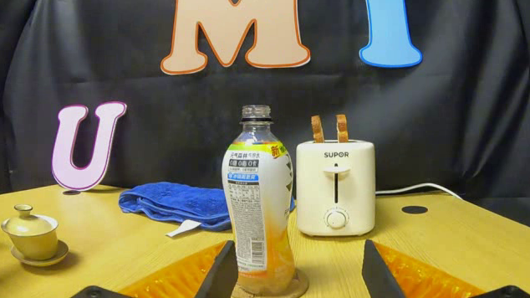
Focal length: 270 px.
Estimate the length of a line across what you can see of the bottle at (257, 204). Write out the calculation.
True size ≈ 5.5 cm
Edges: (228, 207), (292, 202)
Size in pixels = √((292 - 228)² + (207 - 202)²) = 64 px
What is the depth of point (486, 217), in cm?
39.6
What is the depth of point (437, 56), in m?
0.584
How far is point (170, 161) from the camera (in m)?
0.646
